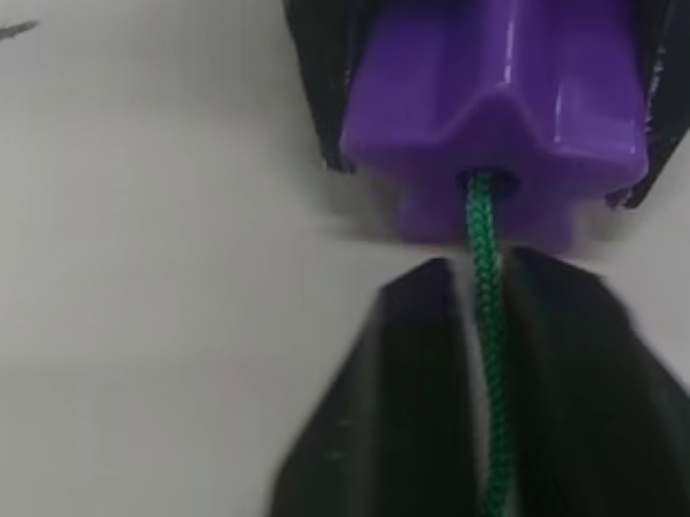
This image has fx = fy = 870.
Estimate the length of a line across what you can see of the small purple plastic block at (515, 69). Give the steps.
Actual size ≈ 3.1 cm
Endpoints: (359, 58), (641, 79)
Apparent size = √((641 − 359)² + (79 − 58)²) = 283 px
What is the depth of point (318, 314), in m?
0.10
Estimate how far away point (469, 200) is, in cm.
9.3
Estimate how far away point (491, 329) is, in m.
0.09
